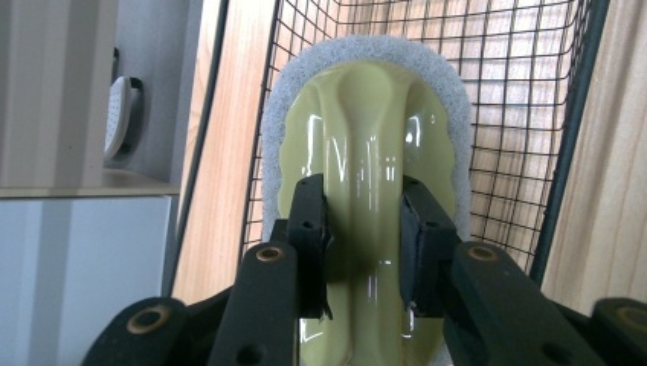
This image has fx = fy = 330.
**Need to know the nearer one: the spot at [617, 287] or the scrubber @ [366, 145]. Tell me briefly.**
Should be the scrubber @ [366, 145].

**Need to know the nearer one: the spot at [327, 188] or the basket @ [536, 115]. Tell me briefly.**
Should be the spot at [327, 188].

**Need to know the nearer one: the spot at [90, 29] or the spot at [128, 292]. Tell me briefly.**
Should be the spot at [90, 29].

